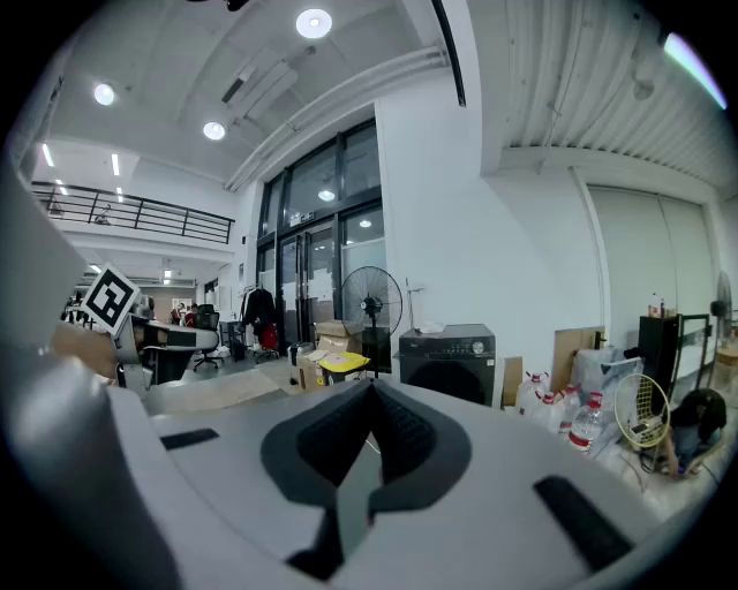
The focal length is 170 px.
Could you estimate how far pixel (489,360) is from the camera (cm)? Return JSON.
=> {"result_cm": 87.4}
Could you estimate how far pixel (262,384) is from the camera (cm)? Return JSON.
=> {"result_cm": 206.2}
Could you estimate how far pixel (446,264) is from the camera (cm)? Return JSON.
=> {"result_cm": 170.9}
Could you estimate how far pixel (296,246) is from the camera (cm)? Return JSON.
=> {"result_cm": 314.6}
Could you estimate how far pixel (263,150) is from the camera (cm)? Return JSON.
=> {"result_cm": 312.0}
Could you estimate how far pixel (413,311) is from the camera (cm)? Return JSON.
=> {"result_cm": 186.5}
